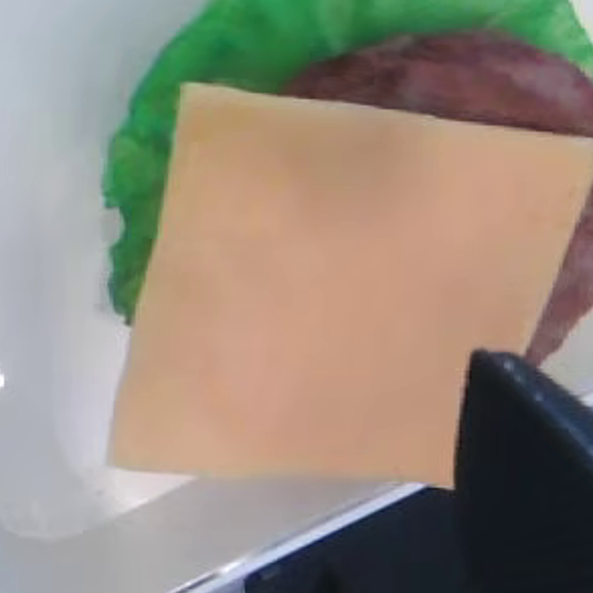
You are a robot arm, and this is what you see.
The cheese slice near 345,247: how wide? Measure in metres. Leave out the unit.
0.077
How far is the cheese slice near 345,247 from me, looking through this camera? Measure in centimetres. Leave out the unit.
18.4
